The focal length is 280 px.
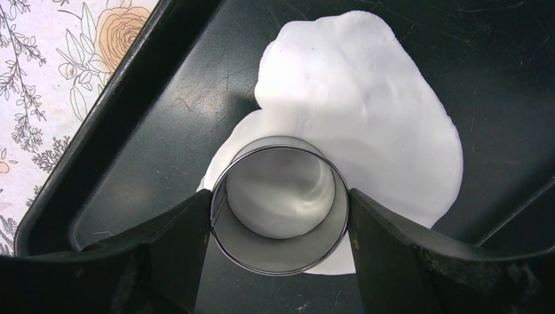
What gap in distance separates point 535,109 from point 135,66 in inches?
8.46

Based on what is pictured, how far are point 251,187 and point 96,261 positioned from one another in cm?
10.4

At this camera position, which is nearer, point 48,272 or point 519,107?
point 48,272

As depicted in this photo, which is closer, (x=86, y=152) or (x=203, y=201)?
(x=203, y=201)

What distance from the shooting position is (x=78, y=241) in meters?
0.188

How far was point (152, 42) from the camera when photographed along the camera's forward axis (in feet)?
0.441

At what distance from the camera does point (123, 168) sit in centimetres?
17.3

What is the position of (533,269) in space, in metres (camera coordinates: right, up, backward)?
(0.037, -0.016, -0.041)

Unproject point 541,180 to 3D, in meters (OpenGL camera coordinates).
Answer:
(0.158, -0.012, -0.169)

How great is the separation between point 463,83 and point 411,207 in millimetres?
74

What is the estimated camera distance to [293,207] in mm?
161

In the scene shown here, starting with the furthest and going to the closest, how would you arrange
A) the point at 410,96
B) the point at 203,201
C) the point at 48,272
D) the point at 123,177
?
the point at 123,177 > the point at 410,96 > the point at 203,201 > the point at 48,272

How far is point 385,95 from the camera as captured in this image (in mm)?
152

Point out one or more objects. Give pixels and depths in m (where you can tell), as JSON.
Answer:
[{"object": "polished steel ring cutter", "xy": [281, 261]}, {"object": "soft white flattened dough sheet", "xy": [366, 117], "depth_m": 0.153}]

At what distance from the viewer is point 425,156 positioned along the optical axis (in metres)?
0.155

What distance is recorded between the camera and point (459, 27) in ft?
0.478

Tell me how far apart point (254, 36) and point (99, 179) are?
12.8 cm

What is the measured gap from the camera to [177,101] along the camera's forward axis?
6.29 inches
